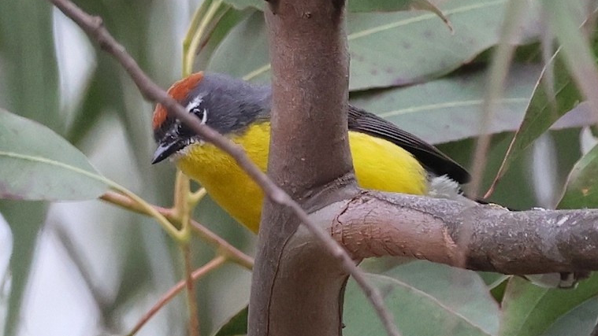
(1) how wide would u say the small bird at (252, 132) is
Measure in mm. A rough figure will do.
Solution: 41 mm
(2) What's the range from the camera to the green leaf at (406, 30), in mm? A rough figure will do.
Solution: 426 mm
